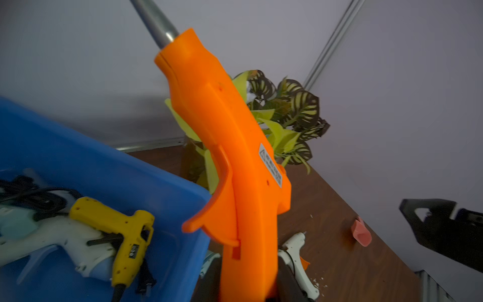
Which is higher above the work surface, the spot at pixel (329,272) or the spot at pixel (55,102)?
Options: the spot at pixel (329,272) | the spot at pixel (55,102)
the spot at pixel (55,102)
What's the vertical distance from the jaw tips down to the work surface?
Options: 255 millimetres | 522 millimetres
255 millimetres
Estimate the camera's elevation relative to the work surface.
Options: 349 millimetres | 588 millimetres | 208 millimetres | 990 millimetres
349 millimetres
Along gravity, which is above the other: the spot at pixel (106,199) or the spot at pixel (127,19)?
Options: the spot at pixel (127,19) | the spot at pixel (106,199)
the spot at pixel (127,19)
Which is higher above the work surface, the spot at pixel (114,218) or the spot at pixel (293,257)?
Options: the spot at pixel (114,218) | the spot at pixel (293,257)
the spot at pixel (114,218)
